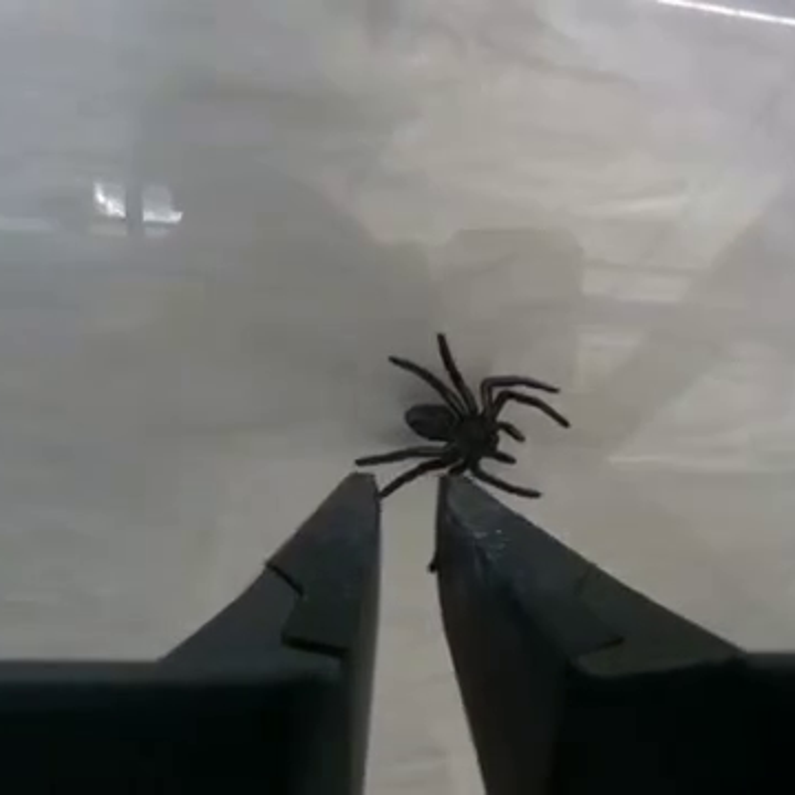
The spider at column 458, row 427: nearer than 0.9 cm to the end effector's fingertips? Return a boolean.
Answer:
false
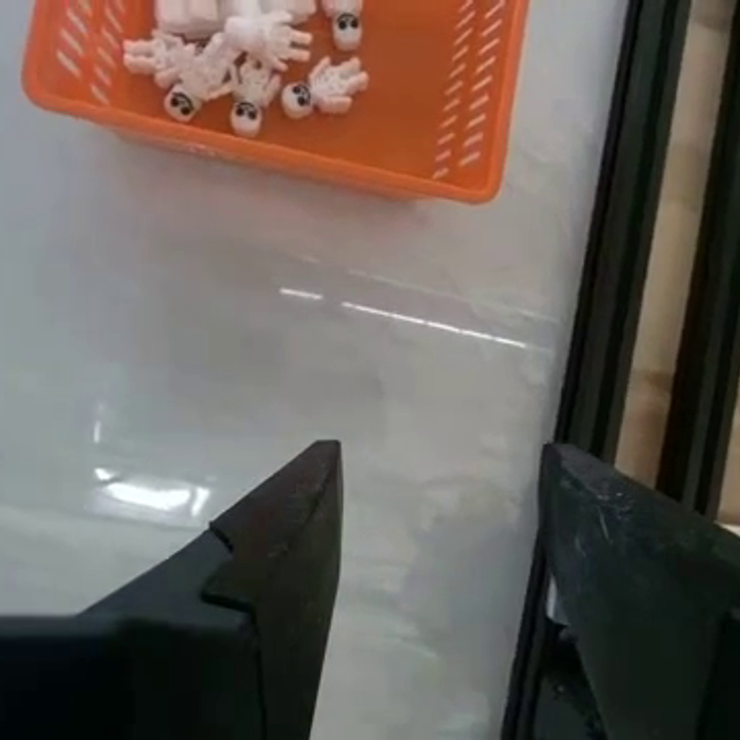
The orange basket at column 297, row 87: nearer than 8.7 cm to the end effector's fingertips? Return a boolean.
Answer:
false
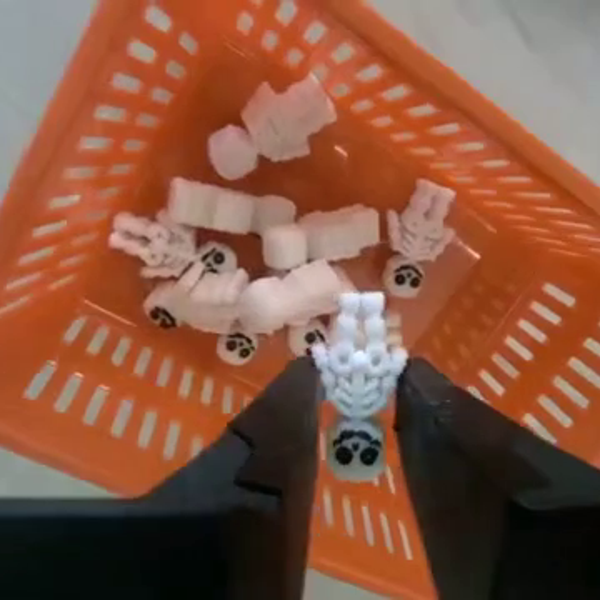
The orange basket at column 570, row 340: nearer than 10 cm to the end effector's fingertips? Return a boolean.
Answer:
true
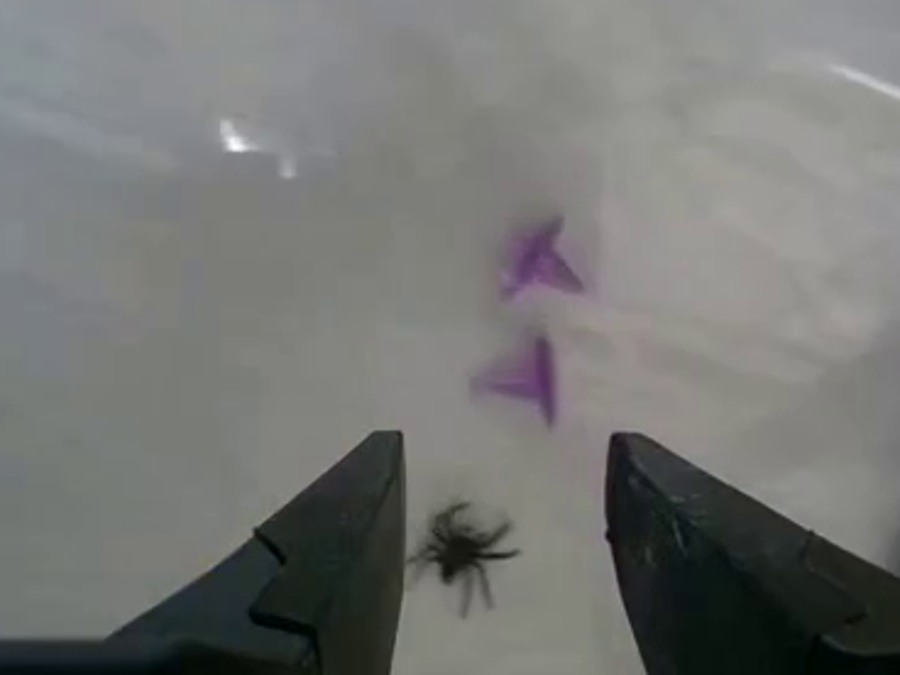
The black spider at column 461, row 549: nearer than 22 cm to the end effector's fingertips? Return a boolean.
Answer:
true
